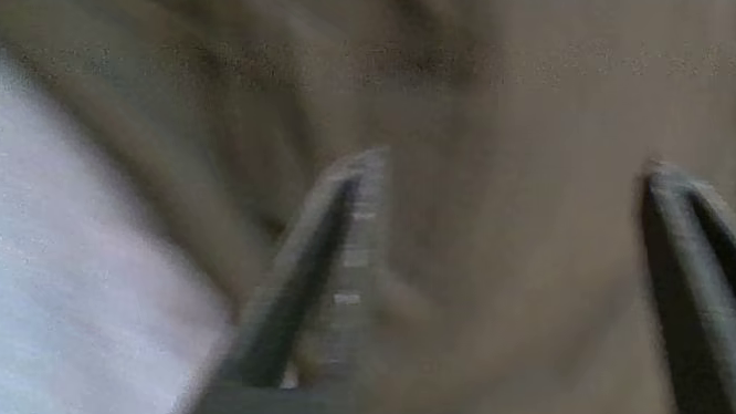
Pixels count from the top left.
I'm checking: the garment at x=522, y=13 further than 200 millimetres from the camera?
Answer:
Yes
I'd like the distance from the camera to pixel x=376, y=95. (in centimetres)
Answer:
23.8 centimetres
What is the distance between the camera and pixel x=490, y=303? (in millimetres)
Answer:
266 millimetres
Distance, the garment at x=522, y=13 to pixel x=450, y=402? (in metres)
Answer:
0.147 metres
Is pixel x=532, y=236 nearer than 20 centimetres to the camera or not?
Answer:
No
